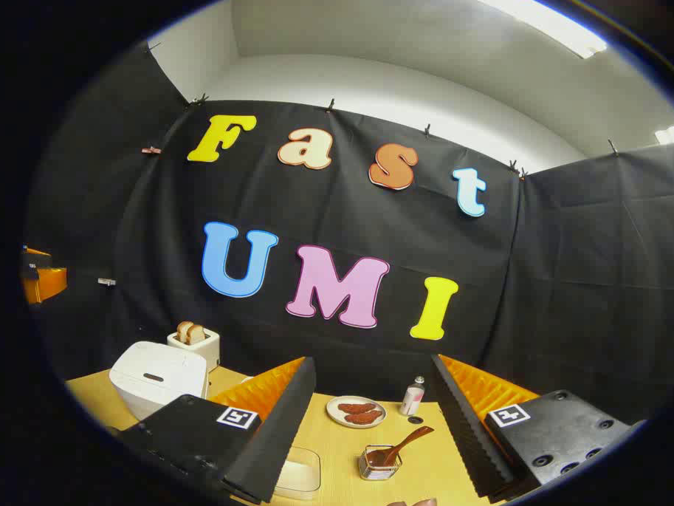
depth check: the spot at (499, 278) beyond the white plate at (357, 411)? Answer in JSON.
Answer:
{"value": true}
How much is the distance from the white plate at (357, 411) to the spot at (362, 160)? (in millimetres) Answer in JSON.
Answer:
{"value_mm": 1140}
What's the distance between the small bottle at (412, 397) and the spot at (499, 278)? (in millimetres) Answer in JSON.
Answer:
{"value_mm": 754}
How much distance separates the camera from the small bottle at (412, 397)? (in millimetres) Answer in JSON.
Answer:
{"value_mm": 610}
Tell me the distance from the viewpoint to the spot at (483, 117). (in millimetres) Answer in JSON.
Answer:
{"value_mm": 1213}
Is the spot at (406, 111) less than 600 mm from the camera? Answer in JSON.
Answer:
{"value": false}
